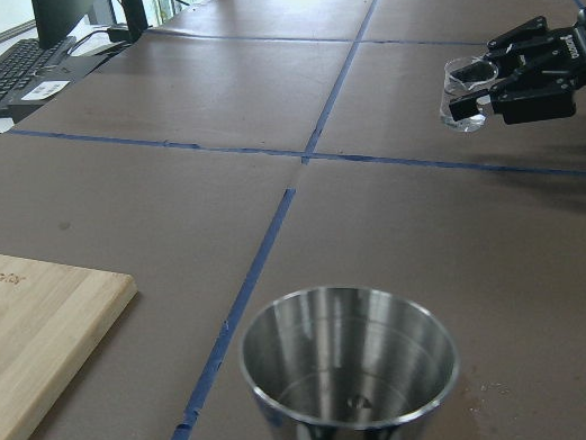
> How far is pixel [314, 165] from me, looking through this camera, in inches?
22.5 inches, roughly.
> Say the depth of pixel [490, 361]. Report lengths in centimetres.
It's 34.7 centimetres away.
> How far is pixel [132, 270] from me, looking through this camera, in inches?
Pixel [132, 270] sits about 17.6 inches away.
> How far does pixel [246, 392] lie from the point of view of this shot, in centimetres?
Its depth is about 34.0 centimetres.
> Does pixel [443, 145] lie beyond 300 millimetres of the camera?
Yes
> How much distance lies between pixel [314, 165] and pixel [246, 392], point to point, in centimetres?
Estimated: 29.2 centimetres.
